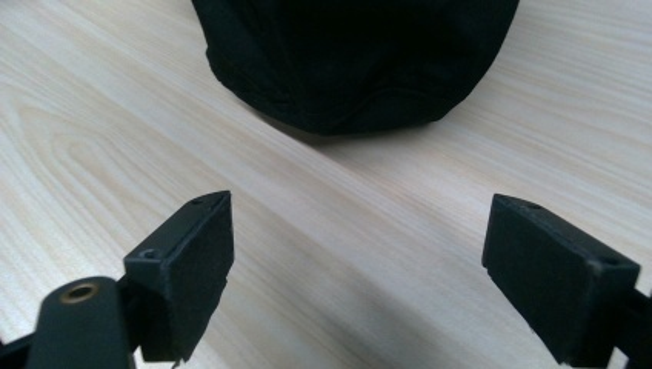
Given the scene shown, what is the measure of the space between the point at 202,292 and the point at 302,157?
0.107 m

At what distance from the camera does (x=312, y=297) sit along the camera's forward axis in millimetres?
137

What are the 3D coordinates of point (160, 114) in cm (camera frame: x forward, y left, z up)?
(19.6, 9.7, 4.2)

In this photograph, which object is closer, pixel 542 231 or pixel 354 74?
pixel 542 231

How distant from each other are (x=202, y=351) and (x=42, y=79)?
0.213 m

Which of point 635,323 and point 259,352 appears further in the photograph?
point 259,352

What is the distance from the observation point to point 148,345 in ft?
0.217

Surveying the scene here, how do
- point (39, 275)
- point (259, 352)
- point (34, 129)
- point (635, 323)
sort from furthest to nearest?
point (34, 129), point (39, 275), point (259, 352), point (635, 323)

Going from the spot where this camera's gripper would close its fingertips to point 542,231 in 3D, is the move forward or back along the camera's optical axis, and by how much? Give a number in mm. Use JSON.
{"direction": "back", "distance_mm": 37}

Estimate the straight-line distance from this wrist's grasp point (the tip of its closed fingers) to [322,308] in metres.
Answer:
0.048

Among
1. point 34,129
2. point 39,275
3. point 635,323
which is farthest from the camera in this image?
point 34,129

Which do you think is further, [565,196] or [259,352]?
[565,196]

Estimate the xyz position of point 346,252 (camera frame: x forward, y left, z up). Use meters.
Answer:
(0.147, -0.010, -0.030)

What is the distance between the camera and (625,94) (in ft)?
0.624

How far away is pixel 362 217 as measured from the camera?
0.156m

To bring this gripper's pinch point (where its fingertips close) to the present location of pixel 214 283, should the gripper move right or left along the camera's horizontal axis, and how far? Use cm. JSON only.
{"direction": "left", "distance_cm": 3.7}

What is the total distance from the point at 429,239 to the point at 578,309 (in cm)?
8.4

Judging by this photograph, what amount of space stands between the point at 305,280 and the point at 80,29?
25.6cm

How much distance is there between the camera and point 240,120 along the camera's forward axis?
0.627ft

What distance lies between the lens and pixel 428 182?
164 mm

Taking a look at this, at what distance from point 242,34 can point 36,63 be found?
0.184 m

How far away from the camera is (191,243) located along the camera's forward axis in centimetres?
7.2

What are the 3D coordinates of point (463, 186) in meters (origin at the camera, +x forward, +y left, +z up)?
(0.162, -0.068, -0.001)

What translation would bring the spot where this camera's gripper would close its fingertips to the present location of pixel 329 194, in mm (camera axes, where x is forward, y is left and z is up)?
(51, 7, 4)

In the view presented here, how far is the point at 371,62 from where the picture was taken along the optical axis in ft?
0.452

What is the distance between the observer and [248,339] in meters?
0.130
